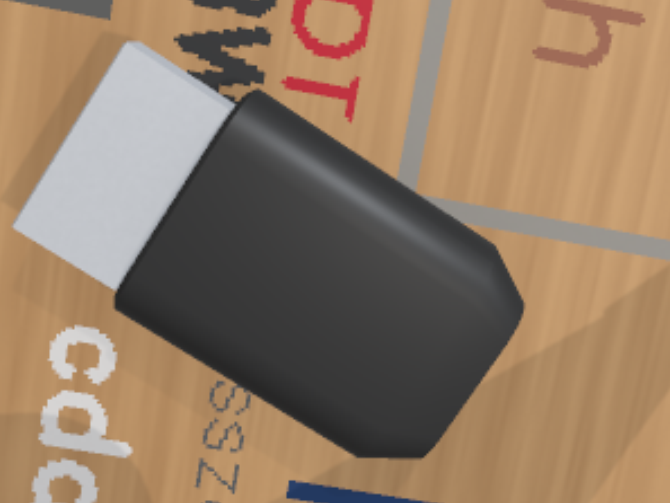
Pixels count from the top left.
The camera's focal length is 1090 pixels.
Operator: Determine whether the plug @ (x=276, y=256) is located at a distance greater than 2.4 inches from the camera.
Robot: Yes.
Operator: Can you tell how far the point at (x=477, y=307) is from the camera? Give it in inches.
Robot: 4 inches.
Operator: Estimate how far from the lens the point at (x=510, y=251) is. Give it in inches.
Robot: 5 inches.
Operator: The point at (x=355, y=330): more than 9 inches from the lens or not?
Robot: No.
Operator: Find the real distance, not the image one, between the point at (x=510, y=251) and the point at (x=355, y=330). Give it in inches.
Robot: 1 inch.
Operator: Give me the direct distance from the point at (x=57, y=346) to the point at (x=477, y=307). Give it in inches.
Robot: 2 inches.
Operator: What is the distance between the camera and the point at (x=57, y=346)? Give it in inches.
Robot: 5 inches.
